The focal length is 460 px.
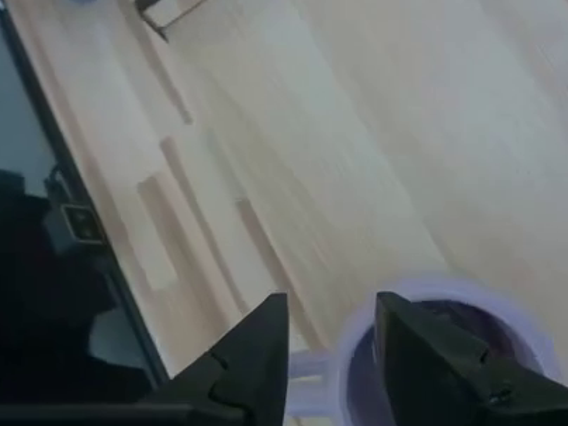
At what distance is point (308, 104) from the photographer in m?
0.295

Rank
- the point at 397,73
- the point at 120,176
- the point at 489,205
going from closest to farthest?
the point at 489,205
the point at 397,73
the point at 120,176

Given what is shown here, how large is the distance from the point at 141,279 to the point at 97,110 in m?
0.197

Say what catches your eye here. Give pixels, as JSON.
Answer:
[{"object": "lavender mugs", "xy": [355, 387]}]

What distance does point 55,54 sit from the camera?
1.770ft

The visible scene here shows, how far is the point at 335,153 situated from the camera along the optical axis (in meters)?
0.287

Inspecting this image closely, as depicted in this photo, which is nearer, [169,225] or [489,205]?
[489,205]

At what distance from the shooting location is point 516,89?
264mm

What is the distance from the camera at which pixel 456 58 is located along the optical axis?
0.275 m

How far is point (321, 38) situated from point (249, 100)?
6.1cm

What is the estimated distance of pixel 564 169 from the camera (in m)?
0.253

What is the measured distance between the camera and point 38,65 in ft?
1.784

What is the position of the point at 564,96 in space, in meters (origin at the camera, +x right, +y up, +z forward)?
(0.159, 0.066, 0.258)

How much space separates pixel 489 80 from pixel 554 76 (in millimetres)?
35

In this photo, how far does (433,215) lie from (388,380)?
0.626ft

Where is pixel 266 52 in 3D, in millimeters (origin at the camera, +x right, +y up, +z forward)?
(-12, 106, 307)

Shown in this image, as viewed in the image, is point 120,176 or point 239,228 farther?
point 120,176

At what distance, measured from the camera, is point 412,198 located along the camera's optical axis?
27.2 cm
